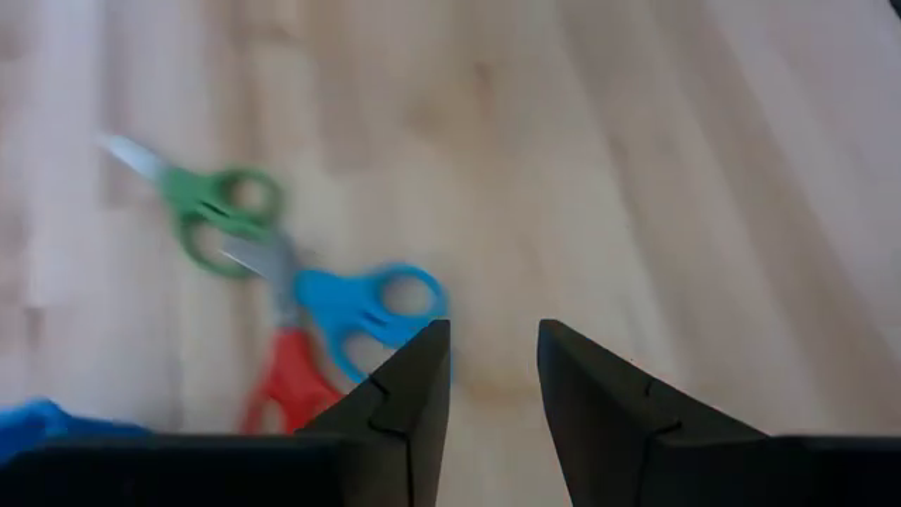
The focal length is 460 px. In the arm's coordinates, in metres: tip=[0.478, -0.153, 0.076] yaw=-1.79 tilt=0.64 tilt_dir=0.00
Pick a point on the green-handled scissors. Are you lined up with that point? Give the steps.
Green-handled scissors: pixel (199, 195)
Where the gripper would land, going straight down: (512, 358)
Error right in the picture: about -0.155 m
Error up in the picture: about 0.081 m
Picture right, in the arm's axes = (cos(yaw), sin(yaw)) = (cos(-1.79), sin(-1.79)) = (-0.217, -0.976)
Picture up, in the arm's axes = (-sin(yaw), cos(yaw)) = (0.976, -0.217)
Move = error right * picture right + error up * picture up = -0.155 * (-0.217, -0.976) + 0.081 * (0.976, -0.217) = (0.113, 0.134) m
New position = tip + move = (0.478, -0.153) + (0.113, 0.134) = (0.591, -0.019) m
Distance to move = sqrt(0.113^2 + 0.134^2) = 0.175 m
Lined up (within 0.02 m)? 0.175 >= 0.02, so no
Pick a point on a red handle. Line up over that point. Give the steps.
Red handle: pixel (296, 386)
Where the gripper would land, going straight down: (512, 358)
Error right in the picture: about -0.092 m
Error up in the picture: about -0.012 m
Picture right, in the arm's axes = (cos(yaw), sin(yaw)) = (cos(-1.79), sin(-1.79)) = (-0.217, -0.976)
Picture up, in the arm's axes = (-sin(yaw), cos(yaw)) = (0.976, -0.217)
Move = error right * picture right + error up * picture up = -0.092 * (-0.217, -0.976) + (-0.012) * (0.976, -0.217) = (0.008, 0.092) m
New position = tip + move = (0.478, -0.153) + (0.008, 0.092) = (0.486, -0.061) m
Distance to move = sqrt(0.008^2 + 0.092^2) = 0.092 m
Lined up to begin with (within 0.02 m)? 0.092 >= 0.02, so no
